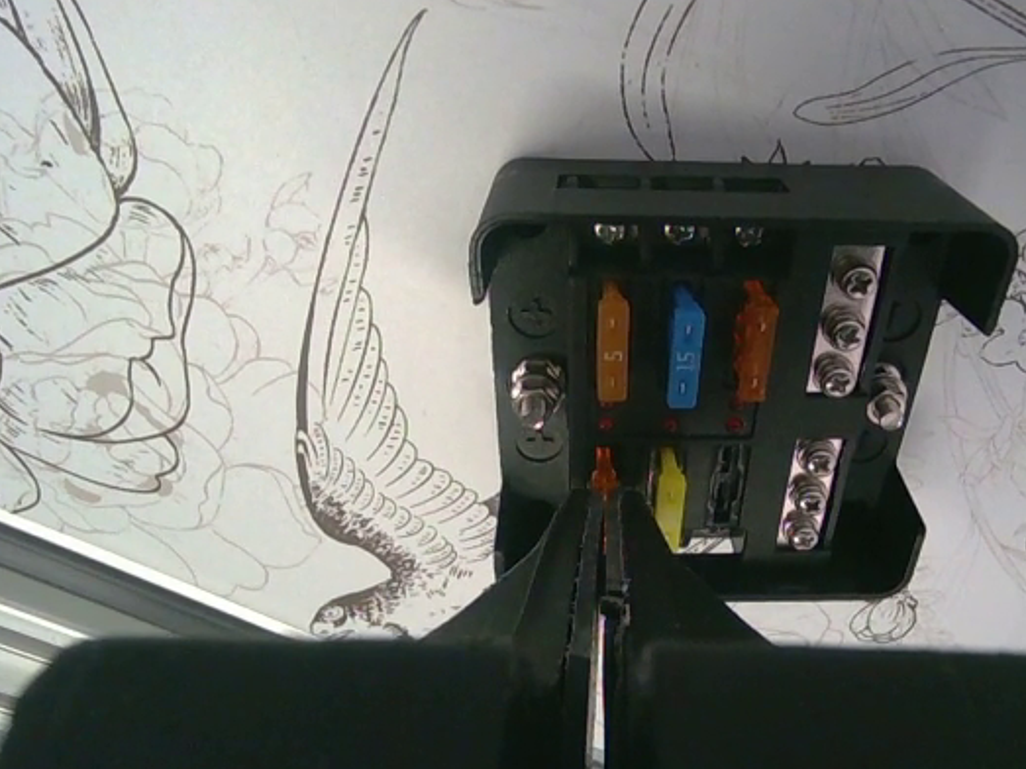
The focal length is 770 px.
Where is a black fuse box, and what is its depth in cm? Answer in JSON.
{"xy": [713, 330], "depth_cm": 13.8}
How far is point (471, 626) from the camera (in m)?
0.08
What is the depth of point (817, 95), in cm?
14.0
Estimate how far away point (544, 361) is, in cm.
14.5
